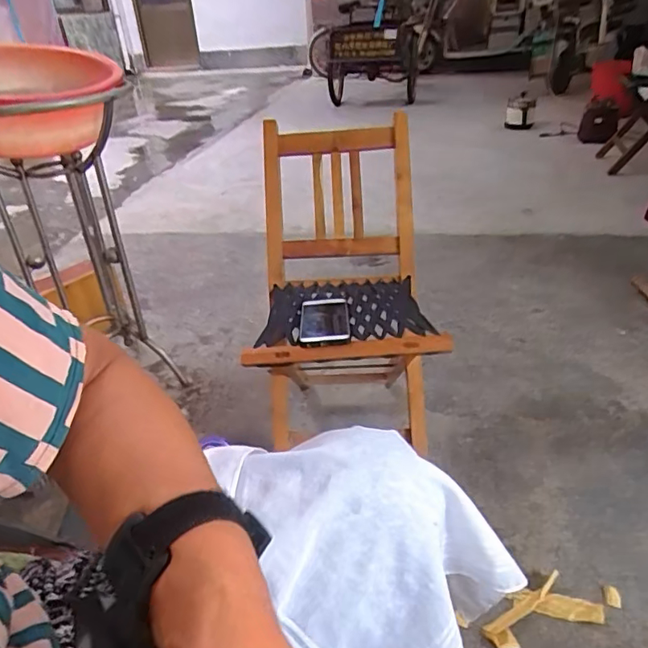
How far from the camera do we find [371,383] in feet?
3.688

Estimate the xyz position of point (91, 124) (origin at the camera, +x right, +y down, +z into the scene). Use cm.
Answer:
(-42.0, -36.1, 94.0)

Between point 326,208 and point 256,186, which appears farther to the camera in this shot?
point 256,186

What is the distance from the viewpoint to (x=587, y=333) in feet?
4.277

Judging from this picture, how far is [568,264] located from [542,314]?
13.49 inches

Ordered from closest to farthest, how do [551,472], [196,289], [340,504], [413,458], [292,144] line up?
[340,504] < [413,458] < [551,472] < [292,144] < [196,289]

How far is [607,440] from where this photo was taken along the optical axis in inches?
39.81

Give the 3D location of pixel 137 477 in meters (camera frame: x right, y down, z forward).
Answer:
(-0.092, 0.076, 0.258)

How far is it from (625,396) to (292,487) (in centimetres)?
98.9

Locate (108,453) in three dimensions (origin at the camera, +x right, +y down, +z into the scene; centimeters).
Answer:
(-11.2, 6.8, 27.2)

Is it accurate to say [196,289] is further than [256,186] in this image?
No

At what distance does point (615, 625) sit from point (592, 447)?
34.6 centimetres

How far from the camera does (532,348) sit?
49.66 inches

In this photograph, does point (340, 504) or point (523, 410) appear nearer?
point (340, 504)

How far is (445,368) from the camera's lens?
1222 mm

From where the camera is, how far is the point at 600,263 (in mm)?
1628

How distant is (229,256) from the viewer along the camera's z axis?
1816 millimetres

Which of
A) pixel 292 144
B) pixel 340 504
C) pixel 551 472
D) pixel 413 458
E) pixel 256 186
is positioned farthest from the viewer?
pixel 256 186

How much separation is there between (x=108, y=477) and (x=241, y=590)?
0.104 metres

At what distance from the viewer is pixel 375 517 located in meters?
0.369

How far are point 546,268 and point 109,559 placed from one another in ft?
5.405

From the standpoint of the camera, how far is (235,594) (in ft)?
0.644

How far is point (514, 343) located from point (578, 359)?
148 mm
